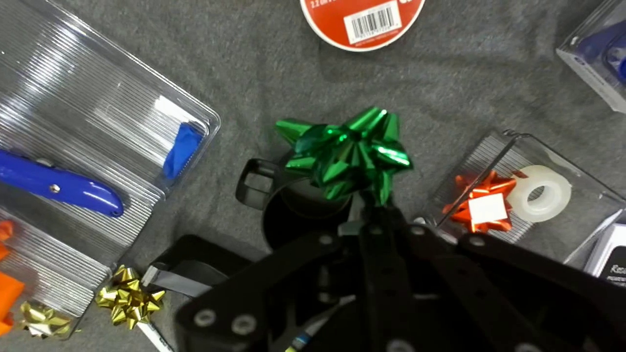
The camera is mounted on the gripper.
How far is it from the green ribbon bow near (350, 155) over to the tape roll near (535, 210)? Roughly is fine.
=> 29 cm
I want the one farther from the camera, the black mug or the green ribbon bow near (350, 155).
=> the black mug
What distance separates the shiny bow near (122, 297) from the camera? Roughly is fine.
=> 38 cm
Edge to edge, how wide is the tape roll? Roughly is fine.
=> 5 cm
